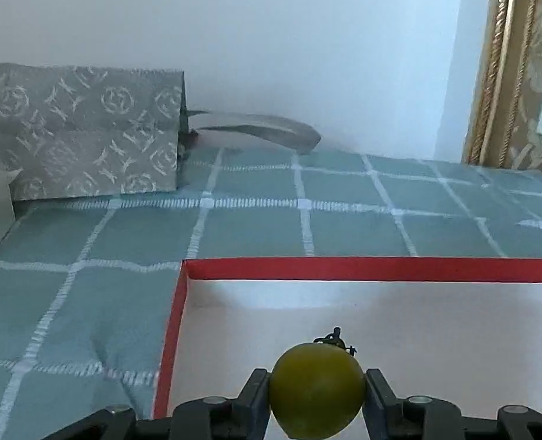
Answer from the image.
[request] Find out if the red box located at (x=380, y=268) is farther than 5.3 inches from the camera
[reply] yes
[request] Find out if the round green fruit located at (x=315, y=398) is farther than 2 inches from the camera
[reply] yes
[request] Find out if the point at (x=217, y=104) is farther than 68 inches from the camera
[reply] no
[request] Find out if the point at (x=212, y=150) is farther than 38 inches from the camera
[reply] no
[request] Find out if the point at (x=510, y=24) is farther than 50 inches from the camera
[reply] no
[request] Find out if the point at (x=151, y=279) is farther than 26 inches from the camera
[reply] no
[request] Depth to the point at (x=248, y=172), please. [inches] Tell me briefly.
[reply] Depth: 19.2 inches.
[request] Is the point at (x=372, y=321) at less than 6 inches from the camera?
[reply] no
